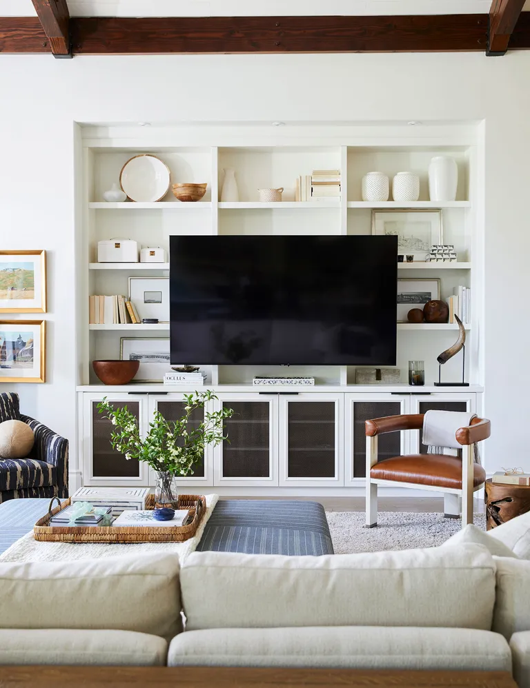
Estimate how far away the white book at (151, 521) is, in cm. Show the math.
Edges: (113, 520), (188, 519)
Real span ≈ 30.1 cm
Apparent span = √((188 − 113)² + (520 − 519)²) = 75 px
Focal length ≈ 660 px
Distance = focal length × real span / apparent span = 660 × 30.1 / 75 = 264.9 cm
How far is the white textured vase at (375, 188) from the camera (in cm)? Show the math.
Edges: (375, 171), (375, 201)
Real span ≈ 23.2 cm
Apparent span = 201 − 171 = 30 px
Distance = focal length × real span / apparent span = 660 × 23.2 / 30 = 510.4 cm
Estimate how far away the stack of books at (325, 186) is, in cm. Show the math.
Edges: (310, 184), (340, 184)
Real span ≈ 23.6 cm
Apparent span = 340 − 310 = 30 px
Distance = focal length × real span / apparent span = 660 × 23.6 / 30 = 519.2 cm
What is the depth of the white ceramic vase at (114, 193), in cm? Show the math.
Edges: (102, 195), (126, 195)
Real span ≈ 18.8 cm
Apparent span = 126 − 102 = 24 px
Distance = focal length × real span / apparent span = 660 × 18.8 / 24 = 517.0 cm
